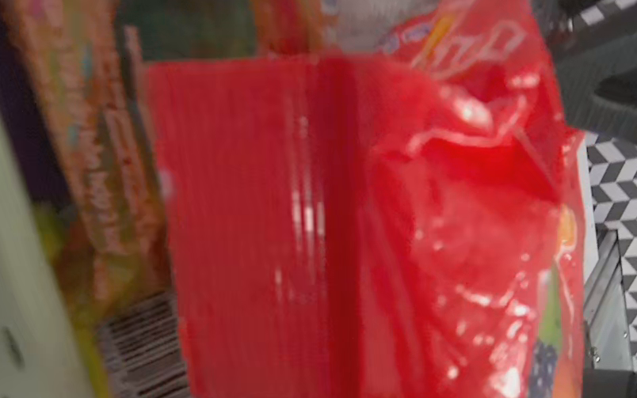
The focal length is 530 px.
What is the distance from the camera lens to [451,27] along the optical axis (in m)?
0.093

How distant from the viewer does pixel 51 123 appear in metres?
0.083

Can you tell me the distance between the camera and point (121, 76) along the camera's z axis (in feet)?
0.279

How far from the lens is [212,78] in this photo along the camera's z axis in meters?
0.069

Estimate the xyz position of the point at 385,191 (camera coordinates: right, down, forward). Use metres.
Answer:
(0.009, 0.000, 0.067)

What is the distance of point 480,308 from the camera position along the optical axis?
71 mm

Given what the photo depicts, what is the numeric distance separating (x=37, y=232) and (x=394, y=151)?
5.9cm

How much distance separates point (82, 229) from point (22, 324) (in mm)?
17

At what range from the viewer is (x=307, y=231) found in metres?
0.069

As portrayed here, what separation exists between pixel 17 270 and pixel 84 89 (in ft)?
0.088

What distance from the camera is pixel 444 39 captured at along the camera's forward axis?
90 mm

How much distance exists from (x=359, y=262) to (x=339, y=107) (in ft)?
0.060

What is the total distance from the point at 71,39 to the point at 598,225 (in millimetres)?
757

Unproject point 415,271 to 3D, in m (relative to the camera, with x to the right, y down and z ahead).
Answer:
(0.013, 0.009, 0.068)

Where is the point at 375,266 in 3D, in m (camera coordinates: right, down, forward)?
(0.008, 0.009, 0.068)

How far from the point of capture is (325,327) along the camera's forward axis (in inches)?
2.74

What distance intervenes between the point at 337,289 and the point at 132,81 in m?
0.045

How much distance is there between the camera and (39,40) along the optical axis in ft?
0.261
